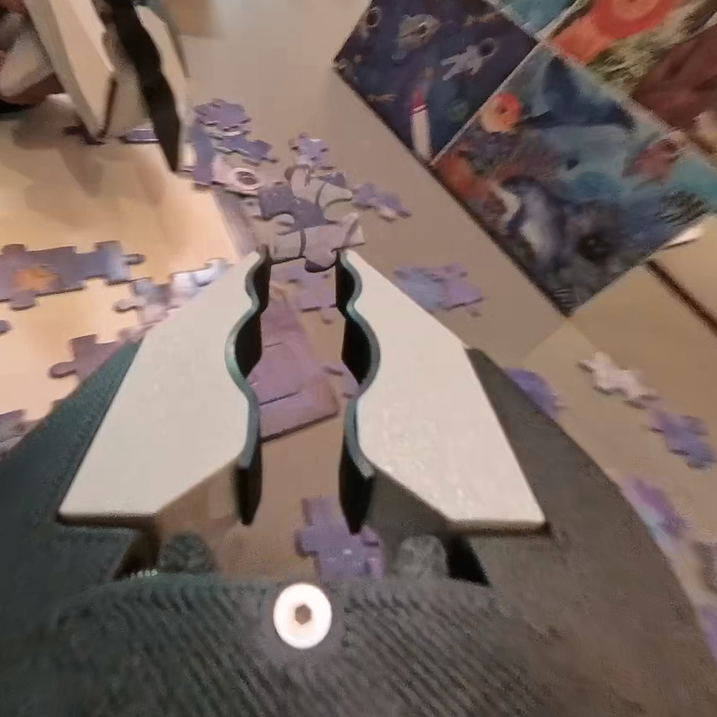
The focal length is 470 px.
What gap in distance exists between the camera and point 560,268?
0.322m

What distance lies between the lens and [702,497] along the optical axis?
0.286m

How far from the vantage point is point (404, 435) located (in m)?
0.079

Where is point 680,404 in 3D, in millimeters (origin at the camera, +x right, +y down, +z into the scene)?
(195, 24, 321)

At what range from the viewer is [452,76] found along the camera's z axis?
1.118 feet

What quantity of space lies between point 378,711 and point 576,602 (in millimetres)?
28

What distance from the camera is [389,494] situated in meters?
0.074

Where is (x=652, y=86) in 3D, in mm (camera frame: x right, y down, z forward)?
(172, -163, 279)

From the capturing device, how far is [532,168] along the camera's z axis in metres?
0.322

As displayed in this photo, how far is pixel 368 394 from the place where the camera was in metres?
0.085

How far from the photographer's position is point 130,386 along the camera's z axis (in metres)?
0.081

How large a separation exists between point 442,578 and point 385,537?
0.76 inches

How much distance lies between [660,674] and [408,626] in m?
0.027

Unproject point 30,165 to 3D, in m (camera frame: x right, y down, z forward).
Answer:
(-0.183, -0.107, 0.227)

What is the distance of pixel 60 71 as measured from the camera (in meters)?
0.153
